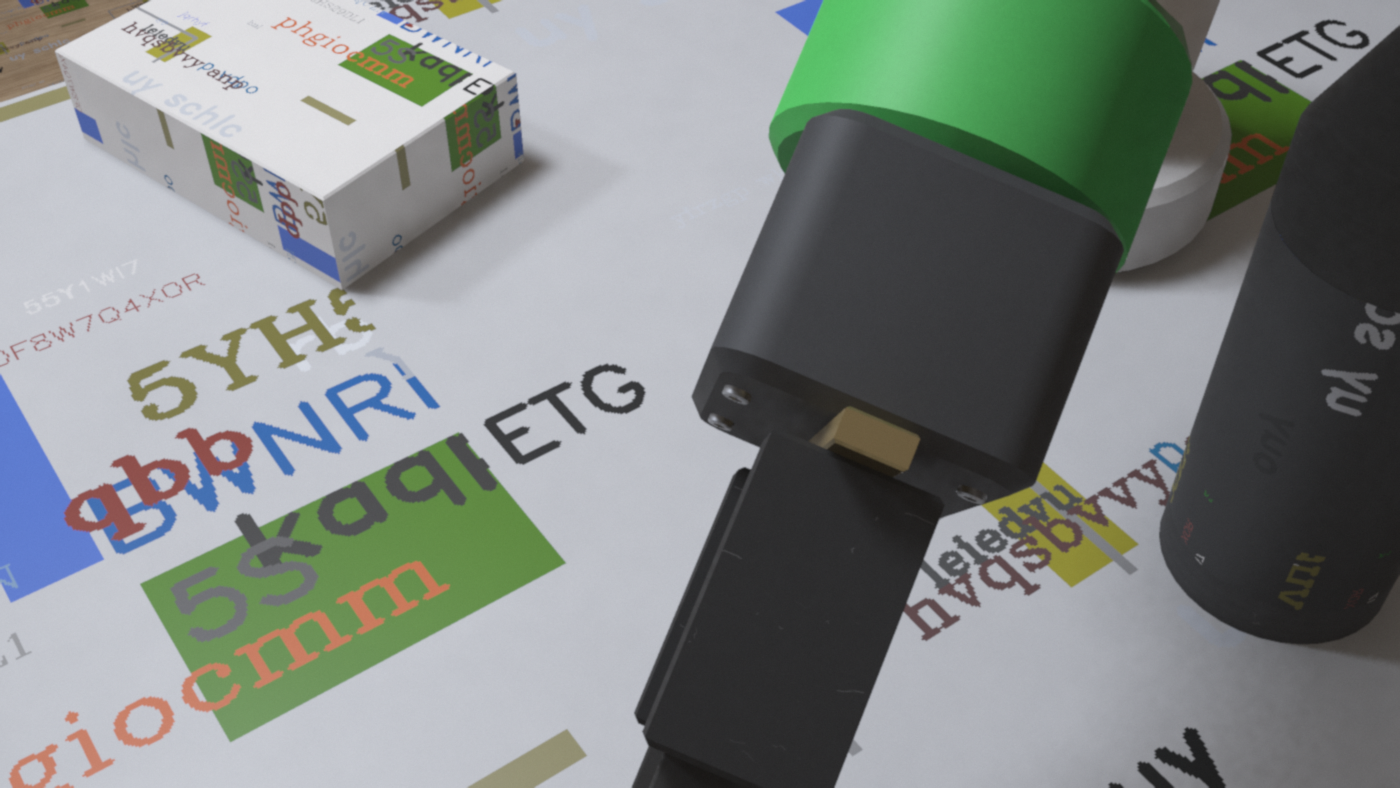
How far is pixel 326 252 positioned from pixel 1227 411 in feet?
0.96

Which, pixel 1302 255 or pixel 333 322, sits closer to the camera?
pixel 1302 255

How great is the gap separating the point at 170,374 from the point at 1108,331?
310mm

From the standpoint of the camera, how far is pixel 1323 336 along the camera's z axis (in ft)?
1.17

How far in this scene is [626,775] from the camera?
397 mm

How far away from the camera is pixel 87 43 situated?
561 millimetres

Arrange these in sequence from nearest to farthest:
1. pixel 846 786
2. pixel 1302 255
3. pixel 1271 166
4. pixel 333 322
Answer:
pixel 1302 255 < pixel 846 786 < pixel 333 322 < pixel 1271 166

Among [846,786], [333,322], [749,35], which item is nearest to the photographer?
[846,786]

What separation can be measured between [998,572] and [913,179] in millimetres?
223

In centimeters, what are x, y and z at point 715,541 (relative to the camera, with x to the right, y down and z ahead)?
(0.3, 2.8, 29.1)

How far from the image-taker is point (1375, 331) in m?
0.35

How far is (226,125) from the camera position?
52.6 cm

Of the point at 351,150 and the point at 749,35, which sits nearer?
the point at 351,150

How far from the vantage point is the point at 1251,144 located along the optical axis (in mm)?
591

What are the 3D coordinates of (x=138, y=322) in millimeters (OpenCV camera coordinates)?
(-188, -24, 516)

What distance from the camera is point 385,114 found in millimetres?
532

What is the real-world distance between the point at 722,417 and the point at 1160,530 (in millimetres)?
215

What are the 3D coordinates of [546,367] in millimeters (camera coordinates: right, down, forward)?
(-50, -9, 502)

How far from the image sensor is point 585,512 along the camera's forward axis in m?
0.46

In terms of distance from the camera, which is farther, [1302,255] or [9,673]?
[9,673]

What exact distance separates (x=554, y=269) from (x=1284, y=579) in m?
0.26

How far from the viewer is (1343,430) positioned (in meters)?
0.37

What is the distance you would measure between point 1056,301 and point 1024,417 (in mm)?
19
